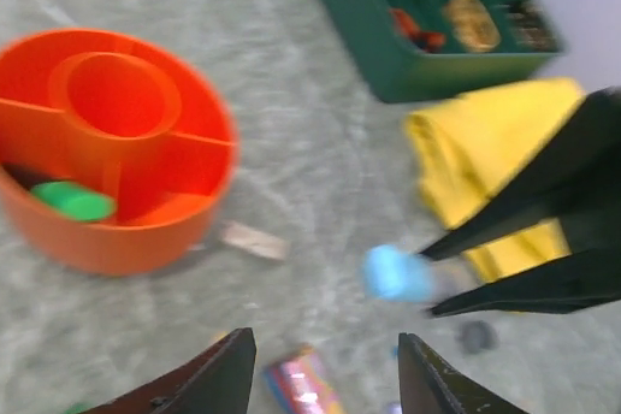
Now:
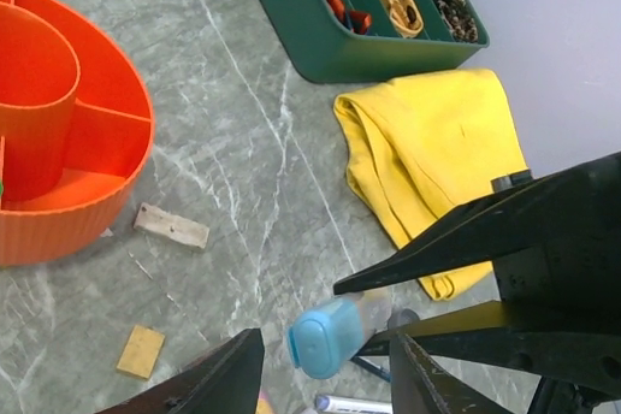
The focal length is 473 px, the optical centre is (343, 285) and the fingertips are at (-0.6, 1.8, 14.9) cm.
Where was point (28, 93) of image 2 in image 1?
[134, 126]
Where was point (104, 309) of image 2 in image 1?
[194, 315]
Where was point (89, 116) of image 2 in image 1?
[182, 143]
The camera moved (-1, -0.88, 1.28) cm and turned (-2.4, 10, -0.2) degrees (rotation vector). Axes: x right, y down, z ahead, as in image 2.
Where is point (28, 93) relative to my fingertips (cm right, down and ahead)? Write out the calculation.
Match in image 1: (134, 126)
Lens distortion: small
Without the rotation = (134, 126) rotated by (2.4, -10, 0.2) degrees = (22, 85)
Shift in y = 85 − 93 = -8 px, too small to triangulate
Depth by eye ≈ 27.1 cm
Right of the camera ≈ -18.4 cm
Down from the camera ≈ -11.2 cm
From the fingertips = (right, down, depth) − fingertips = (-18.4, -11.2, 27.1) − (-0.6, 1.8, 14.9) = (-17.8, -13.0, 12.2) cm
Would closing now pinch that exact spot? no
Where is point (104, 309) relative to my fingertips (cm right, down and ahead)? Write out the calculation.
Match in image 1: (194, 315)
Lens distortion: small
Without the rotation = (194, 315) rotated by (2.4, -10, 0.2) degrees = (97, 296)
Shift in y = 296 − 309 = -13 px
Pixels from centre = 296 − 285 = 11 px
Depth = (focal length × move down − pixels from centre × move ahead) ÷ shift = (473 × (-0.88) − 11 × 1.28) ÷ (-13) = (-416.24 − 14.08) ÷ (-13) = -430.32 ÷ (-13) = 33.1 cm
Right of the camera ≈ -16.9 cm
Down from the camera ≈ 1.7 cm
From the fingertips = (right, down, depth) − fingertips = (-16.9, 1.7, 33.1) − (-0.6, 1.8, 14.9) = (-16.3, -0.1, 18.2) cm
Would closing now pinch that exact spot? no
